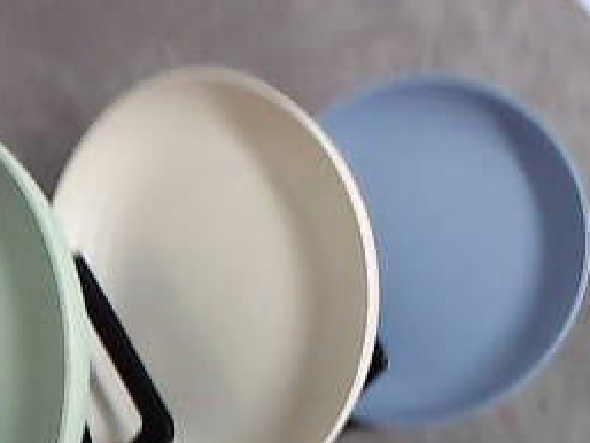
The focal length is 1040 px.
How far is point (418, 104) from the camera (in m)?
0.589
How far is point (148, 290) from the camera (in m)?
0.512
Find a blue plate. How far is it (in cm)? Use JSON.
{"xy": [474, 193], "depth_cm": 58.2}
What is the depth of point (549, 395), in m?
0.703
